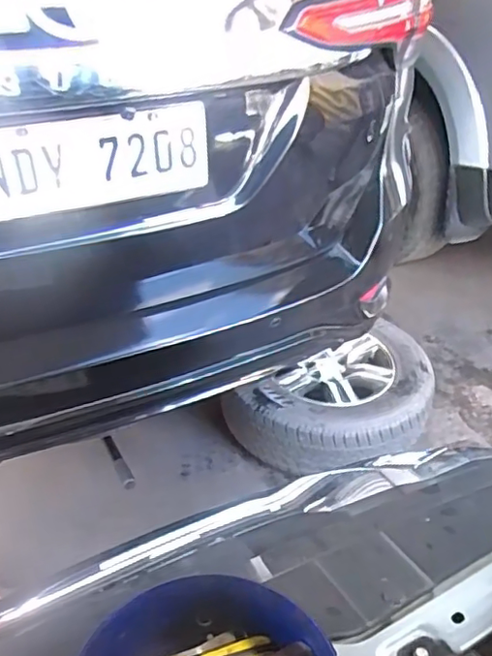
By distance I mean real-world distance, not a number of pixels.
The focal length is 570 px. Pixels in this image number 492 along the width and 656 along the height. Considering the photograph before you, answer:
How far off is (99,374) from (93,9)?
2.172 ft

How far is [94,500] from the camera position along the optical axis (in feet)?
5.901

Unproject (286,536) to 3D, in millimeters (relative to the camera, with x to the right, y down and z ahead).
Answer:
(44, 237, 600)

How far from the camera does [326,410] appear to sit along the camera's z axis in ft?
5.828

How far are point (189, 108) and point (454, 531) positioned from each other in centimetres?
77.2

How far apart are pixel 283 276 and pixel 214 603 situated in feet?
3.555

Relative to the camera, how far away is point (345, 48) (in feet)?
3.621

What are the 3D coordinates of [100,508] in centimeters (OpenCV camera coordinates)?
(-48.3, 61.4, 178.8)

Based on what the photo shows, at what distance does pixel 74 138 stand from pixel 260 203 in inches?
42.75

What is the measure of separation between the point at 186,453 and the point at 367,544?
1403mm

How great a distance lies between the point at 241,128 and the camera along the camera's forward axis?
1043 mm

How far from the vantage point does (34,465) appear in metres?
1.820

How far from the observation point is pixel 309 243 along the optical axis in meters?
1.463

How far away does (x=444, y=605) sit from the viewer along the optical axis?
1.644 ft

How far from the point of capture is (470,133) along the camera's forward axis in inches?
92.33

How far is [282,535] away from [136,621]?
0.744 feet

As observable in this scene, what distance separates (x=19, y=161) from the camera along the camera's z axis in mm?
923

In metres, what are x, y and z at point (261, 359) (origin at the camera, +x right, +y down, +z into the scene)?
(0.035, 0.091, 1.300)
